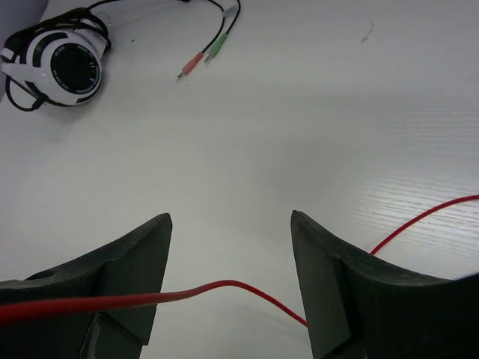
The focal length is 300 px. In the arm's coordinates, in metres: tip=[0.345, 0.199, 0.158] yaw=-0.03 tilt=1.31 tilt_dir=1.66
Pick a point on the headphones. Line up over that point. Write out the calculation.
Headphones: at (50, 59)
Where the gripper would land: (293, 258)
Offset right in the picture ≈ -0.269 m
Offset up in the picture ≈ 0.250 m
Picture right, in the arm's axes = (cos(yaw), sin(yaw)) = (cos(-0.03), sin(-0.03)) = (1.000, -0.030)
Picture up, in the arm's axes = (-sin(yaw), cos(yaw)) = (0.030, 1.000)
Move = offset right × picture right + offset up × picture up = -0.269 × (1.000, -0.030) + 0.250 × (0.030, 1.000) = (-0.262, 0.258) m
Target = tip + move = (0.345, 0.199) + (-0.262, 0.258) = (0.083, 0.457) m
Distance to move = √((-0.262)² + 0.258²) = 0.368 m
Lined up before the move (within 0.02 m)? 0.368 ≥ 0.02, so no
